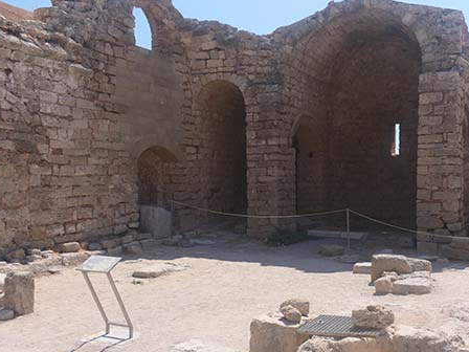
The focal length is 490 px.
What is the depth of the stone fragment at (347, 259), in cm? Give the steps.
Endpoints: (339, 258), (359, 259)
Real span ≈ 40.2 cm
Apparent span = √((359 − 339)² + (259 − 258)²) = 20 px
Distance from the camera = focal length × real span ÷ apparent span = 490 × 40.2 ÷ 20 = 984.9 cm
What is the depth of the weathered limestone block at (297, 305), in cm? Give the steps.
Endpoints: (279, 304), (309, 312)
Real span ≈ 32.9 cm
Apparent span = √((309 − 279)² + (312 − 304)²) = 31 px
Distance from the camera = focal length × real span ÷ apparent span = 490 × 32.9 ÷ 31 = 520.0 cm
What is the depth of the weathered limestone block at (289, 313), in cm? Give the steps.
Endpoints: (280, 314), (301, 314)
Real span ≈ 21.1 cm
Apparent span = 301 − 280 = 21 px
Distance from the camera = focal length × real span ÷ apparent span = 490 × 21.1 ÷ 21 = 492.3 cm
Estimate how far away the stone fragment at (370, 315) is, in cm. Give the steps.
Endpoints: (351, 317), (394, 317)
Real span ≈ 36.8 cm
Apparent span = 394 − 351 = 43 px
Distance from the camera = focal length × real span ÷ apparent span = 490 × 36.8 ÷ 43 = 419.3 cm
